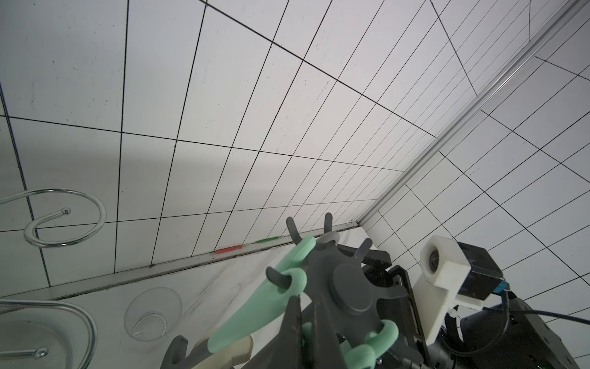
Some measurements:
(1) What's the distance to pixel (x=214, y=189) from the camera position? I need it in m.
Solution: Estimated at 0.399 metres.
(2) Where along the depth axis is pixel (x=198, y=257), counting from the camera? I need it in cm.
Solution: It's 48.6 centimetres away.
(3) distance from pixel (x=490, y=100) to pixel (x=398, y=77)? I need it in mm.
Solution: I get 452 millimetres.
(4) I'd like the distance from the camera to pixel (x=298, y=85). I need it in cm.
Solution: It's 32.7 centimetres away.
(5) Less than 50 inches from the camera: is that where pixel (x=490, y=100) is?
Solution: Yes.
